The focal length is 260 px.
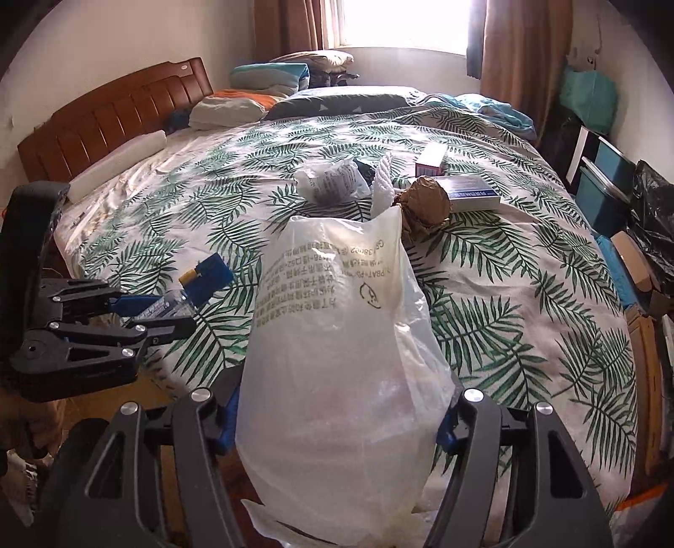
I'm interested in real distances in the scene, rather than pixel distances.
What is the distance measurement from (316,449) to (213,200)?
0.45 m

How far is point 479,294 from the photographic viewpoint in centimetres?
22.8

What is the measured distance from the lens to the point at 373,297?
92mm

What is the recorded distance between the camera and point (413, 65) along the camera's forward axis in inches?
53.40

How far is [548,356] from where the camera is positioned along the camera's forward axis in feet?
0.56

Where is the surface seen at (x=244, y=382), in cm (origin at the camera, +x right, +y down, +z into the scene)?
(-3.2, 3.7, 8.4)

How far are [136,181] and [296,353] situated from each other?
90.8 cm

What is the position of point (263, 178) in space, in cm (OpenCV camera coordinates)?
(-13.2, -19.3, 45.4)

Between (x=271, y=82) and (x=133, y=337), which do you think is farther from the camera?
(x=271, y=82)

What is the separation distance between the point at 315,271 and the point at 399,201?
203 millimetres

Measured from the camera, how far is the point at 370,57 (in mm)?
1413

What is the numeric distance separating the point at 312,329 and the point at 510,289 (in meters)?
0.24

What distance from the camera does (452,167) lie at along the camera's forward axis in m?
0.44

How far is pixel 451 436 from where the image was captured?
0.213ft

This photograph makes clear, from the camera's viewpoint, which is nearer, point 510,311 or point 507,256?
point 510,311

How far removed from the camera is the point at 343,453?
64 mm

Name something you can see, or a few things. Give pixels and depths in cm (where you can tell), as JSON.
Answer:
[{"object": "translucent white plastic bag", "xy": [337, 358], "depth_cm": 8.0}, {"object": "small red-and-white box", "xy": [432, 158], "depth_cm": 40.0}, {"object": "wooden headboard", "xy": [118, 114]}, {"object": "crumpled white printed plastic wrapper", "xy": [331, 181], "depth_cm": 33.1}, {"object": "flat blue-and-white carton", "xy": [470, 192], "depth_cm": 31.7}]

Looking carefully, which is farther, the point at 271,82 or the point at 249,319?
the point at 271,82
